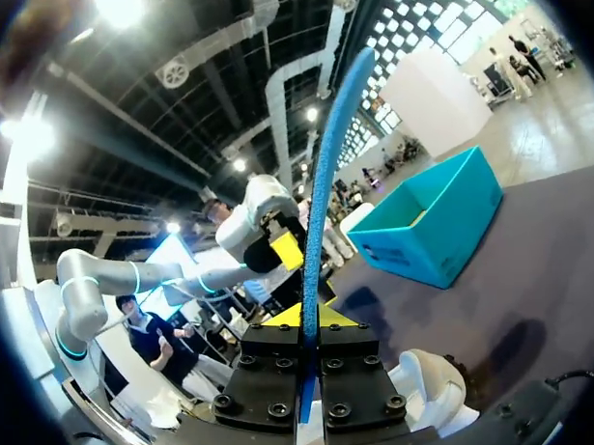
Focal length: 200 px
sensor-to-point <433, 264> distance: 0.27 metres
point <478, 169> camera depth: 0.29 metres
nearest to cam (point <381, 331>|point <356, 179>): point <381, 331>
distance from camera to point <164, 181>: 5.02 metres
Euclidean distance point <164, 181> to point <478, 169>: 6.49 metres
